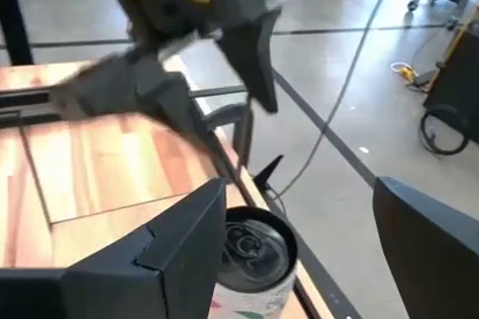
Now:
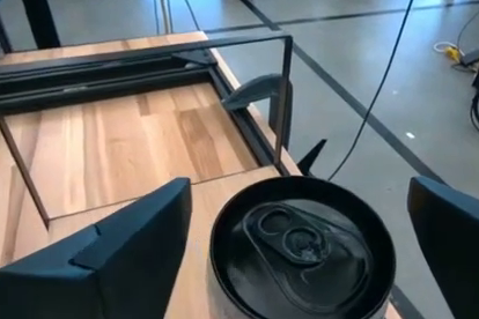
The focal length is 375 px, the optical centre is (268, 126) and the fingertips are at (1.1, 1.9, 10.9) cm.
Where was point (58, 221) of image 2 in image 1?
[59, 225]
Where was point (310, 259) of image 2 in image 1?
[253, 254]
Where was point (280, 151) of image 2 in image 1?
[240, 170]
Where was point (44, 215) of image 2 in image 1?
[48, 219]
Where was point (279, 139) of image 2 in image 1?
[240, 159]
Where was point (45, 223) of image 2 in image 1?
[49, 226]
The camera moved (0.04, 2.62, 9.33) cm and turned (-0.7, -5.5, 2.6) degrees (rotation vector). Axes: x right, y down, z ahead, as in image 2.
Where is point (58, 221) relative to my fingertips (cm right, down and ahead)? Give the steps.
Same point in image 1: (59, 225)
Lens distortion: small
Corrected for the turn = (59, 225) rotated by (0.7, 5.5, -2.6) degrees = (109, 224)
Disparity in x = 109 - 58 = 51 px
Pixels from centre = 109 - 268 = -159 px
Depth = (focal length * move right - pixels from centre * move ahead) / disparity = (375 * 0.04 - (-159) * 9.33) / 51 = (15 - (-1483.47)) / 51 = 1498.47 / 51 = 29.4 cm
Right of the camera = (x - centre x) * depth / focal length = (58 - 268) * 29.4 / 375 = -16.5 cm
Down from the camera = (y - centre y) * depth / focal length = (221 - 126) * 29.4 / 375 = 7.4 cm
From the fingertips = (right, down, depth) - fingertips = (-16.5, 7.4, 29.4) - (1.1, 1.9, 10.9) = (-17.6, 5.5, 18.5) cm
Would closing now pinch that exact spot? no
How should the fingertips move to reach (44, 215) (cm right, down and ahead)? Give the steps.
Same point in image 1: (48, 219)
Lens distortion: small
Corrected for the turn = (48, 219) rotated by (0.7, 5.5, -2.6) degrees = (99, 218)
Disparity in x = 99 - 44 = 55 px
Pixels from centre = 99 - 268 = -169 px
Depth = (focal length * move right - pixels from centre * move ahead) / disparity = (375 * 0.04 - (-169) * 9.33) / 55 = (15 - (-1576.77)) / 55 = 1591.77 / 55 = 28.9 cm
Right of the camera ≈ -17.5 cm
Down from the camera ≈ 7.0 cm
From the fingertips = (right, down, depth) - fingertips = (-17.5, 7.0, 28.9) - (1.1, 1.9, 10.9) = (-18.6, 5.1, 18.0) cm
Would closing now pinch that exact spot? no
